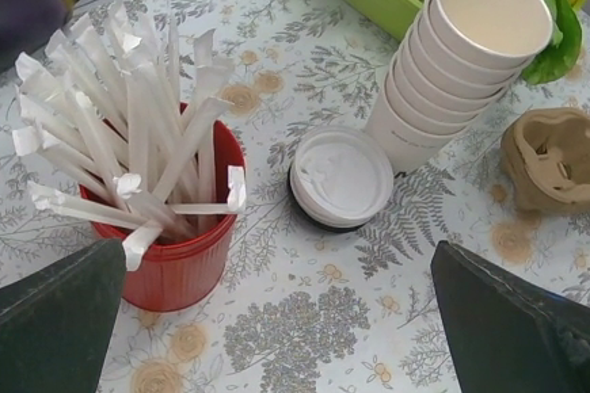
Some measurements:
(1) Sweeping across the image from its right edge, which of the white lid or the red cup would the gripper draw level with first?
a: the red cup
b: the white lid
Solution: b
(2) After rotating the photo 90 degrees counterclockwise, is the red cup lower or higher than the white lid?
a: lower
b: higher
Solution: a
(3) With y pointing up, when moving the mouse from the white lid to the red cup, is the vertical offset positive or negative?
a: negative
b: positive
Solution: a
